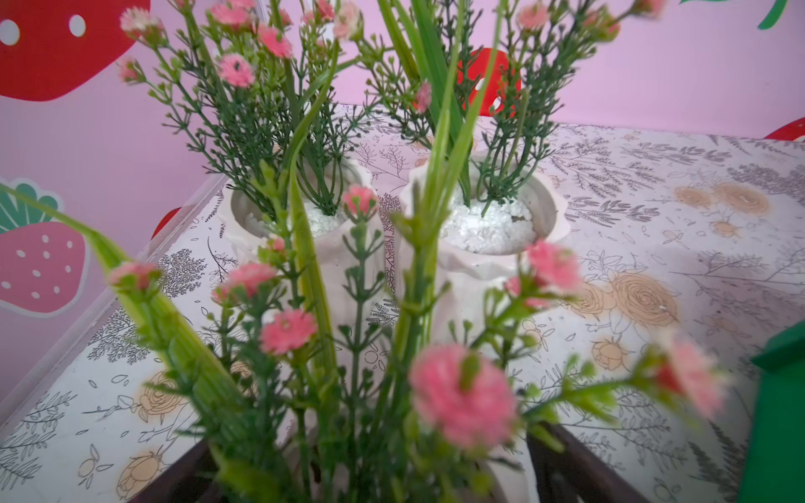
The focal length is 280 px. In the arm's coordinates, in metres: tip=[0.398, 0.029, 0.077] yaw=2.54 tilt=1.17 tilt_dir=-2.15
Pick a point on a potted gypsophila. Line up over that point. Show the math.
Potted gypsophila: pixel (255, 110)
Going straight down, the gripper lands at: (398, 452)
Error right in the image ≈ -0.058 m
Error up in the image ≈ 0.104 m
Image right, in the arm's axes = (cos(yaw), sin(yaw)) = (cos(2.54), sin(2.54)) = (-0.824, 0.566)
Image up, in the arm's axes = (-sin(yaw), cos(yaw)) = (-0.566, -0.824)
Move = error right × image right + error up × image up = -0.058 × (-0.824, 0.566) + 0.104 × (-0.566, -0.824) = (-0.011, -0.119) m
New position = tip + move = (0.398, 0.029) + (-0.011, -0.119) = (0.387, -0.090) m
Distance to move = √((-0.011)² + (-0.119)²) = 0.120 m
Lined up before moving (within 0.02 m)? 0.120 ≥ 0.02, so no
